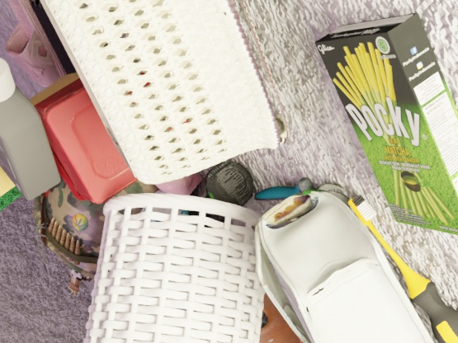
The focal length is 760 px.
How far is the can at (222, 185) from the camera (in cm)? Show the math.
Opposite edges: (191, 193), (254, 192)
Physical size ≈ 7.1 cm
Size in the image = sqrt((254 - 191)^2 + (193 - 192)^2) = 63 px
Distance from the camera = focal length * physical size / size in the image = 760 * 7.1 / 63 = 85.7 cm
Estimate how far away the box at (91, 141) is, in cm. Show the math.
Opposite edges: (56, 84), (190, 192)
Physical size ≈ 19.3 cm
Size in the image = sqrt((190 - 56)^2 + (192 - 84)^2) = 172 px
Distance from the camera = focal length * physical size / size in the image = 760 * 19.3 / 172 = 85.3 cm
